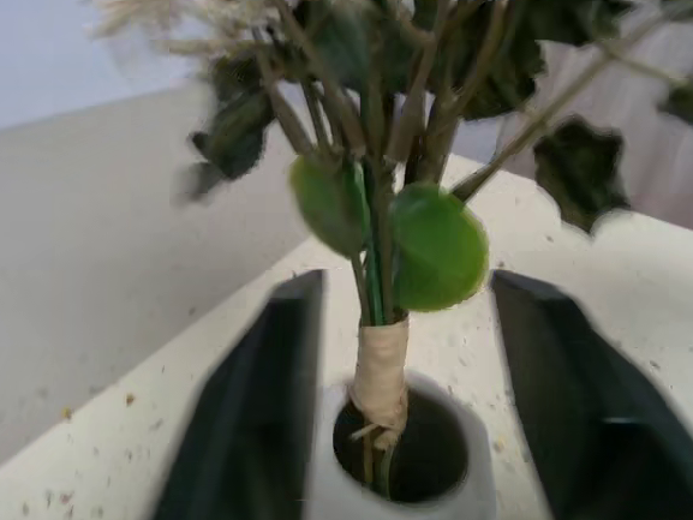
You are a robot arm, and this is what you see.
How much distance separates the camera from the point at x=121, y=221? A rough figure will do. Answer: approximately 389 millimeters
How far is the point at x=121, y=221 away from the point at x=635, y=348? A rough figure will do. Answer: approximately 410 millimeters
Tell me if the point at x=446, y=400 is beyond 300 millimeters from the camera. Answer: no
checking depth order, the point at x=635, y=348 or the point at x=622, y=11 nearer the camera? Answer: the point at x=622, y=11
From the camera, how far is the point at x=149, y=399? A rough figure will do. Answer: approximately 258 millimeters
What's the camera depth reading for the point at x=312, y=22? A rough figure will do. Answer: approximately 101 millimeters
how far is the point at x=149, y=399 from the point at x=312, y=22 in real life
A rough figure will do. Answer: approximately 224 millimeters
Measure the straight-line distance from the point at x=622, y=11 to the point at x=501, y=49. A rough figure will do. Answer: approximately 21 millimeters
